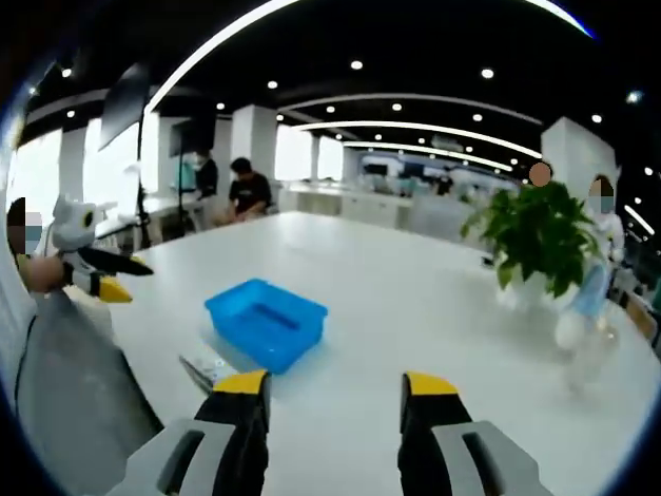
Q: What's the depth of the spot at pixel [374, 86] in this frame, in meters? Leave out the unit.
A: 2.78
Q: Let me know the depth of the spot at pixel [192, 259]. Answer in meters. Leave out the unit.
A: 0.60
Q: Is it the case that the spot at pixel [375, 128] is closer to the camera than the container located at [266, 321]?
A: no
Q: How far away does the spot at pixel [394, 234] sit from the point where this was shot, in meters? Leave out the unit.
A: 1.03
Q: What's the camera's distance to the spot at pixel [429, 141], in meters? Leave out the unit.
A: 4.57
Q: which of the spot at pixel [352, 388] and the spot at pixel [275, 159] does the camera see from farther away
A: spot at pixel [275, 159]
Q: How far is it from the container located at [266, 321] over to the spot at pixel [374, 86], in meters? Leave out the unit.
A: 3.69
